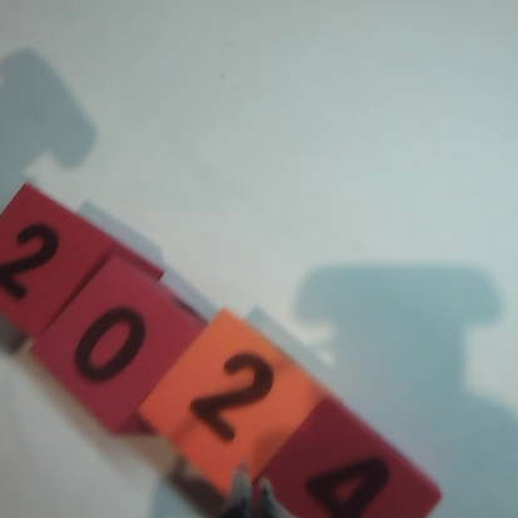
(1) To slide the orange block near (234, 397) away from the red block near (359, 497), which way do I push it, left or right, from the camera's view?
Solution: Left
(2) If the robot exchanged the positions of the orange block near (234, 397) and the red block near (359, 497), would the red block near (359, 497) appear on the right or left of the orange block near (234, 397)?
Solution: Left
